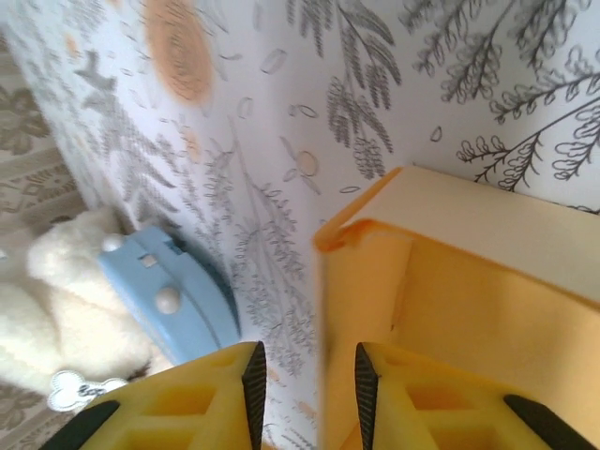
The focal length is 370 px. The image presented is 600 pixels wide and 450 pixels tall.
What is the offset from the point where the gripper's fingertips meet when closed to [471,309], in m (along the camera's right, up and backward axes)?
(0.046, 0.010, -0.011)

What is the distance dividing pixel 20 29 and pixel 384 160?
0.316 metres

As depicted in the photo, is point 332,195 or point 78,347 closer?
point 332,195

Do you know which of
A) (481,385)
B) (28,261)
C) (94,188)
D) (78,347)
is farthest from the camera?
(94,188)

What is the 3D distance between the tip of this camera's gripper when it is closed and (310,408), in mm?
155

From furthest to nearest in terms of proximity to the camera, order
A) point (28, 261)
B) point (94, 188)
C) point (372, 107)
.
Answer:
point (94, 188) → point (28, 261) → point (372, 107)

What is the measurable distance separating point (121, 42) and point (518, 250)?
196mm

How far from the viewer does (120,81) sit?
19.9 centimetres

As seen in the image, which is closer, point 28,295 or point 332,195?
point 332,195

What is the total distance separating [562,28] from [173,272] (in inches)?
7.44

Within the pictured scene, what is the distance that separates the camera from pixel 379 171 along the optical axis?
11.0 cm

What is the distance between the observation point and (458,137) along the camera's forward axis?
0.291 ft

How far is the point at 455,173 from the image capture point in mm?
94

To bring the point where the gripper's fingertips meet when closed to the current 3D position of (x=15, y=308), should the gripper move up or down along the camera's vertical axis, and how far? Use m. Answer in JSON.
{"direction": "down", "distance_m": 0.020}

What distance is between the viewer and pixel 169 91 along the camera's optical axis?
170 millimetres

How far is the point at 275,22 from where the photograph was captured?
0.362 feet

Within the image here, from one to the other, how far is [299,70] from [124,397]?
0.319 ft

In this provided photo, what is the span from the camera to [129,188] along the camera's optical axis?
0.269 meters

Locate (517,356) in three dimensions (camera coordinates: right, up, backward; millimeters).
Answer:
(60, -37, -101)

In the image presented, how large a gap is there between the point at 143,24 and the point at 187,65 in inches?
1.26

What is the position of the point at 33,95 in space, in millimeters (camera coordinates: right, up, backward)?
(-270, 131, -362)

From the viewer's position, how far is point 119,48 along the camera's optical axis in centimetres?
18.3

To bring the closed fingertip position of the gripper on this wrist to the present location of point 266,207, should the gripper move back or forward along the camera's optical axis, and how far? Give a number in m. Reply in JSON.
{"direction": "forward", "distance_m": 0.065}

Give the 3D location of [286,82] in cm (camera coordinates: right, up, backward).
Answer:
(-0.5, 4.6, -11.9)

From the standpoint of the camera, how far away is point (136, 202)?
0.273m

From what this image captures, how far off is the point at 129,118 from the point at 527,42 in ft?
0.672

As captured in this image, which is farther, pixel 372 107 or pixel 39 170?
pixel 39 170
